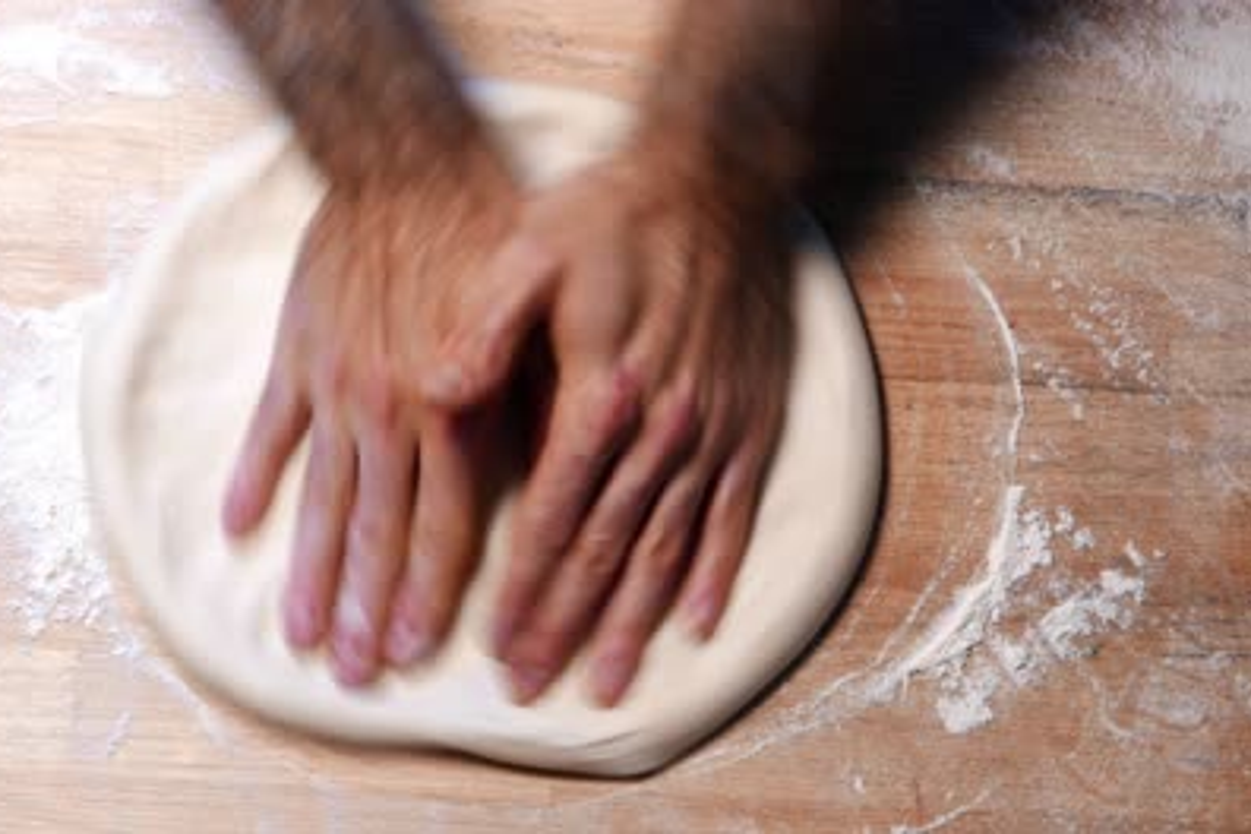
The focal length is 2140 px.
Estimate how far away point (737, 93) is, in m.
0.71
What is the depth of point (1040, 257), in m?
0.83
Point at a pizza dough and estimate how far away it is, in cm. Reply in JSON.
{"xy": [450, 699], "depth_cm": 73.6}
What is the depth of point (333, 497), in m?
0.73
